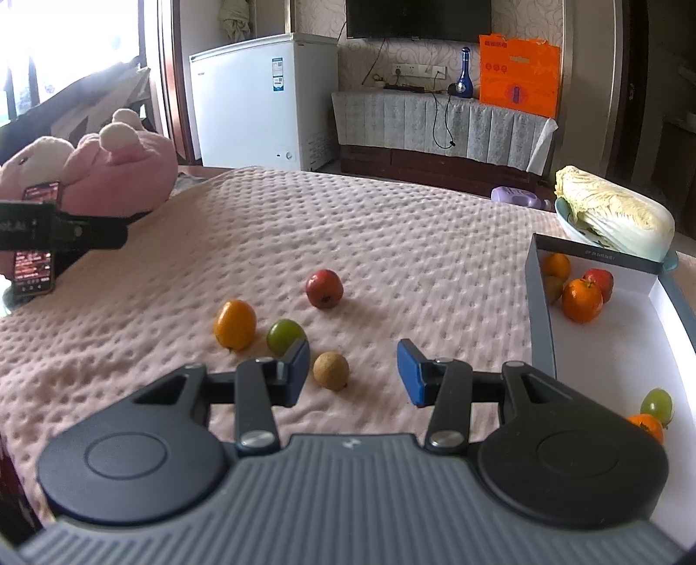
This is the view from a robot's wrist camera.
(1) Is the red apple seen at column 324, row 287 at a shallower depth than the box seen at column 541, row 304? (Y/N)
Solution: N
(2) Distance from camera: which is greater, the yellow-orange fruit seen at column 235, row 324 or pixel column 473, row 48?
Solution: pixel column 473, row 48
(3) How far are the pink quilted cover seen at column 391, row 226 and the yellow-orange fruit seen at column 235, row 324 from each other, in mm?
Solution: 233 millimetres
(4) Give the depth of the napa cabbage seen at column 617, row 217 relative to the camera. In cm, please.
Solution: 30.1 centimetres
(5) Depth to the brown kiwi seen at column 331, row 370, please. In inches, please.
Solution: 7.7 inches
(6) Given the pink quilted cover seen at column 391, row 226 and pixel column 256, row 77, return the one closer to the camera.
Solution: the pink quilted cover seen at column 391, row 226
